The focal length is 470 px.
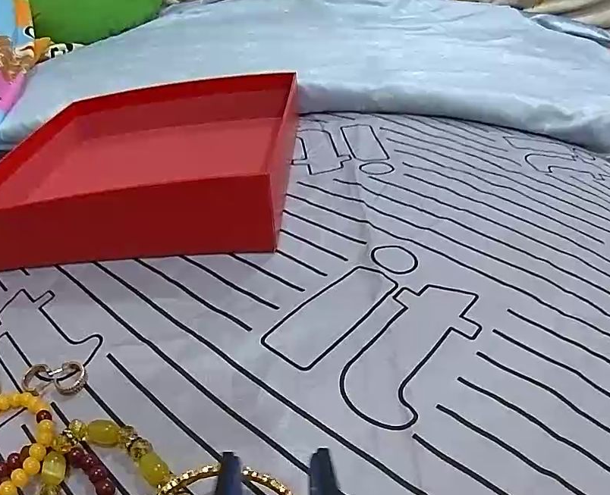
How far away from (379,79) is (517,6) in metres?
0.88

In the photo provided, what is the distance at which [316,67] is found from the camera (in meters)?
0.51

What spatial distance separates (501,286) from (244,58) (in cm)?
44.9

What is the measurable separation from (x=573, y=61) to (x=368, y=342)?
74.9cm

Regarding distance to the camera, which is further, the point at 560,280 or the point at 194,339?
the point at 560,280

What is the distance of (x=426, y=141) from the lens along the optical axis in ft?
1.33

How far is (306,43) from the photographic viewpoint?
24.63 inches

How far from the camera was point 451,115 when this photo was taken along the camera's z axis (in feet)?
1.46

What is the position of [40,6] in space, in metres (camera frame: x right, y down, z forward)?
(-0.567, -0.588, 0.848)

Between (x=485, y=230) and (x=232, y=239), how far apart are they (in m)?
0.16

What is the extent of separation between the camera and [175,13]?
1021 millimetres

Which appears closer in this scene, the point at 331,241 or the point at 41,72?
the point at 331,241

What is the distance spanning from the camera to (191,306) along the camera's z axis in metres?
0.24

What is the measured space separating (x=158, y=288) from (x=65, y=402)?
8.4cm

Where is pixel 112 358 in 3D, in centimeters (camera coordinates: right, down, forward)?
(-9.4, 5.1, 21.1)

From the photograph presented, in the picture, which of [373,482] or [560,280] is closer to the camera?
[373,482]

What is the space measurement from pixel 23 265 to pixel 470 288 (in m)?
0.28

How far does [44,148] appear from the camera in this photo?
402 mm

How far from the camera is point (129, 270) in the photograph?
269 millimetres

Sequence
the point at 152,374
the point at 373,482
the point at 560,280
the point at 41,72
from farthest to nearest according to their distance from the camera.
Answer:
1. the point at 41,72
2. the point at 560,280
3. the point at 152,374
4. the point at 373,482

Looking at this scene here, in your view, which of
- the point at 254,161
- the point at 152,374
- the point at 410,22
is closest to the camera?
the point at 152,374

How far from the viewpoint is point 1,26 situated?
66.4cm

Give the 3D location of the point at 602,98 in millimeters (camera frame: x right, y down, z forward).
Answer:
(370, -210, 488)
